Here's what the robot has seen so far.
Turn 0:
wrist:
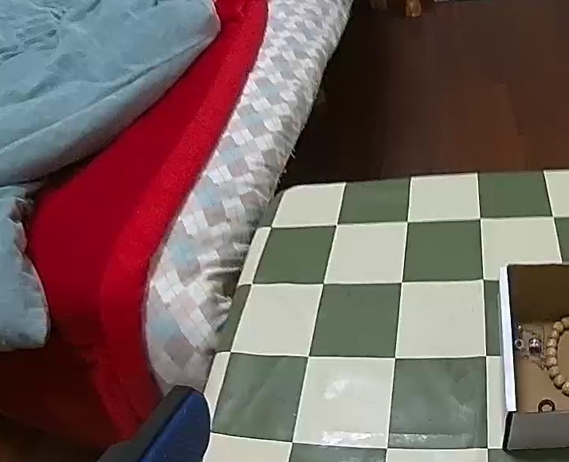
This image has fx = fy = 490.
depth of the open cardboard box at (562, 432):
10.6 inches
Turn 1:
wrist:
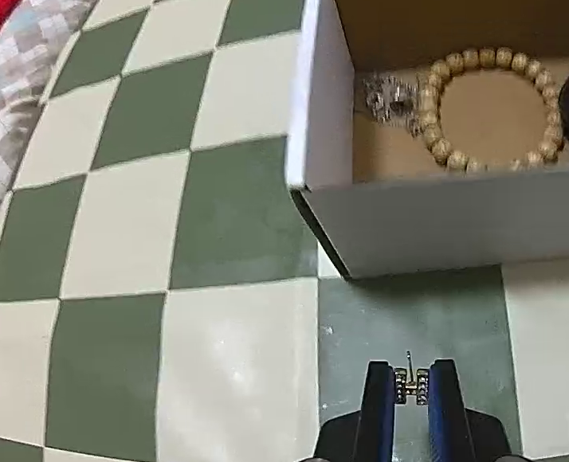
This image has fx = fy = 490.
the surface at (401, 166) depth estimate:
8.6 inches
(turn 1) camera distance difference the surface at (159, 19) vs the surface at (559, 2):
6.2 inches
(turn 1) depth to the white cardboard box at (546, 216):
5.7 inches
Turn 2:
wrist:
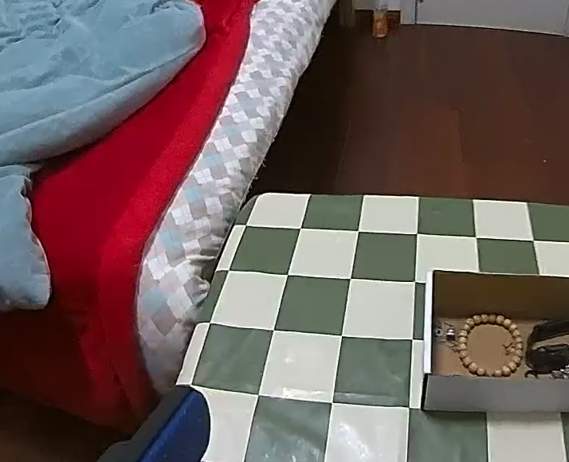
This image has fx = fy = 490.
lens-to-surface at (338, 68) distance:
78.5 inches
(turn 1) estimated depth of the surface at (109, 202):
10.7 inches
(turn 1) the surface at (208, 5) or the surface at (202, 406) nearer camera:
The surface at (202, 406)
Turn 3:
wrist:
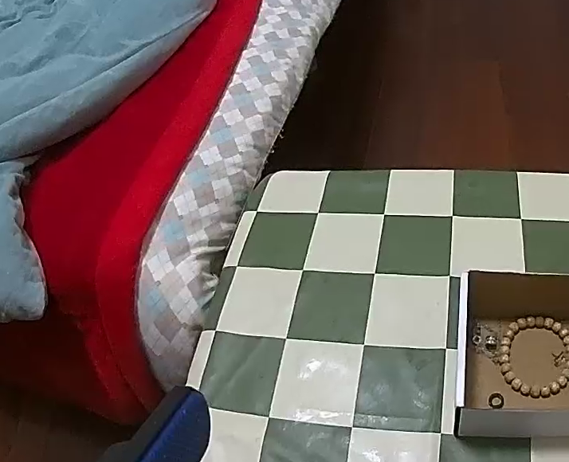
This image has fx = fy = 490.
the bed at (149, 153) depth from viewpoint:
25.4 inches
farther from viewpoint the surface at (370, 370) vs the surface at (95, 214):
The surface at (95, 214)
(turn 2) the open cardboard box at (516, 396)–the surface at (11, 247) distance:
23.6 inches
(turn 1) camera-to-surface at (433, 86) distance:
8.8 inches
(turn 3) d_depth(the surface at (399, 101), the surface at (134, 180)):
31.5 inches
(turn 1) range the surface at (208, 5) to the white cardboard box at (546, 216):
11.4 inches
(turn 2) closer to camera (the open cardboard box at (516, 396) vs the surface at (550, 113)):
The open cardboard box at (516, 396)
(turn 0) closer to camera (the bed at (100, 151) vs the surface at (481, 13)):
The bed at (100, 151)
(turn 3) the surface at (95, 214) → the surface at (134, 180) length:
2.6 inches
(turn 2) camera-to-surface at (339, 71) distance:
77.4 inches
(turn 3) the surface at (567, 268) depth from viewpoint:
17.0 inches
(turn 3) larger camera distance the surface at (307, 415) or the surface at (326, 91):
The surface at (326, 91)
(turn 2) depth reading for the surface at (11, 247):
22.0 inches
